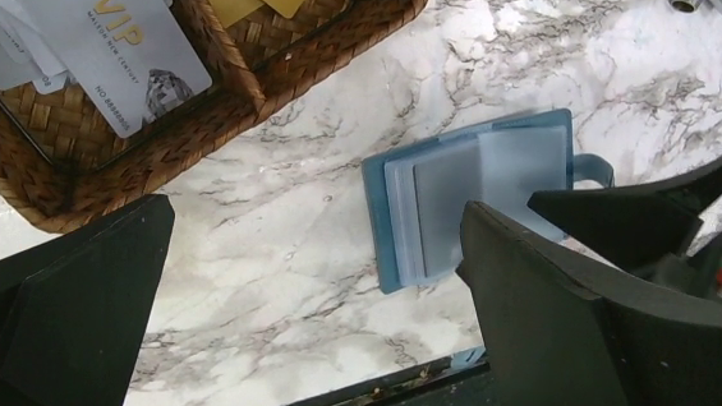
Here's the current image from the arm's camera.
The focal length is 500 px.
### Along the gripper's pointing direction, would the brown woven basket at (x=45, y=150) lie beyond a 10 centimetres advance?
1) No
2) Yes
1

### From the jaws, how far left or right is the brown woven basket?
1) left 13.3 centimetres
2) right 13.3 centimetres
1

